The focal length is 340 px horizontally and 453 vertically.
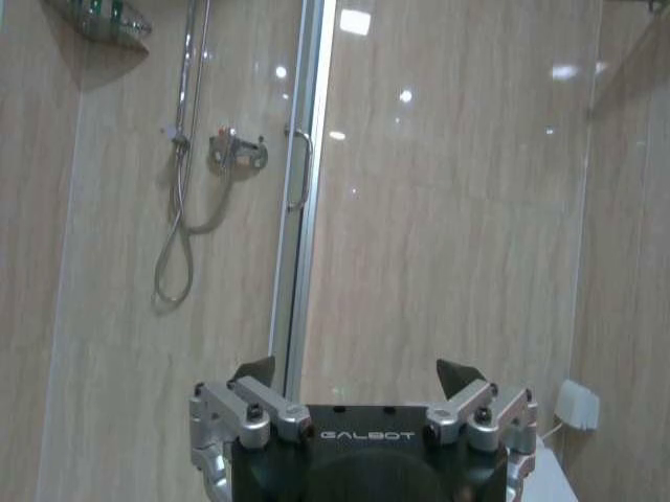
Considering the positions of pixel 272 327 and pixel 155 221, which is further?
pixel 155 221

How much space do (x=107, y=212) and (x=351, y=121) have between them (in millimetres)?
908

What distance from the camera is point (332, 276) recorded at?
127.3cm

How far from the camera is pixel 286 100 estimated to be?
1.236 m

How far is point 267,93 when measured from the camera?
4.142 feet

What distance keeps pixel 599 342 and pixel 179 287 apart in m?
1.524

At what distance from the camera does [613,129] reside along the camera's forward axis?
1270 millimetres

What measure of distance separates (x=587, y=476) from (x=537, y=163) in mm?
891

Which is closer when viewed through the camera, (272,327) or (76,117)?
(272,327)

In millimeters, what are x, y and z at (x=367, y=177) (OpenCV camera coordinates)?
(106, -220, 1294)

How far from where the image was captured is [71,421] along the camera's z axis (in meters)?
1.163

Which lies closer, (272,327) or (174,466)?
(272,327)

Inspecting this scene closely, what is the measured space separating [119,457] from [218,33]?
118.7 centimetres

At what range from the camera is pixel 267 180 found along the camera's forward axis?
4.109 feet

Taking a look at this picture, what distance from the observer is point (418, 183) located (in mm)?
1313

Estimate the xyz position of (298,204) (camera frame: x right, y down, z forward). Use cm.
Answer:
(-10.4, -9.5, 86.1)

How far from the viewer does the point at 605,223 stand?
1.264 metres

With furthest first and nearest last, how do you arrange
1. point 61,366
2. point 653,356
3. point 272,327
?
1. point 61,366
2. point 653,356
3. point 272,327

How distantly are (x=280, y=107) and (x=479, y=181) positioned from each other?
80.1 centimetres

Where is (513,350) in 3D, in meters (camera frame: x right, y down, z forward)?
(0.682, 0.285, 1.333)

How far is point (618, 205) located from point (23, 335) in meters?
2.007

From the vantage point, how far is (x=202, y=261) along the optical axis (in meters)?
1.220

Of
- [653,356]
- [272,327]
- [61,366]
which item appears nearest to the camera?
[272,327]
